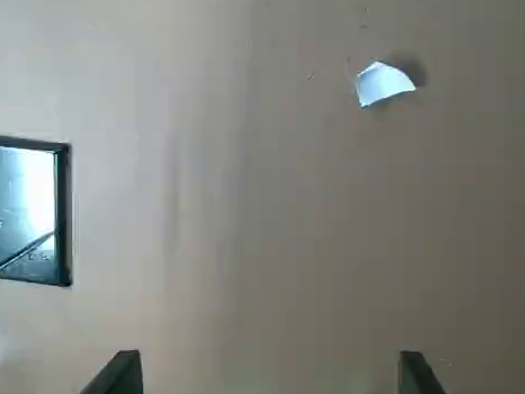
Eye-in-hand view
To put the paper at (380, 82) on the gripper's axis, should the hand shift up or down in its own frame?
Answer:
up
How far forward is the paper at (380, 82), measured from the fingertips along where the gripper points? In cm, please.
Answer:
approximately 40.4cm
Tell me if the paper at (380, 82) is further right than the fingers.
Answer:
yes
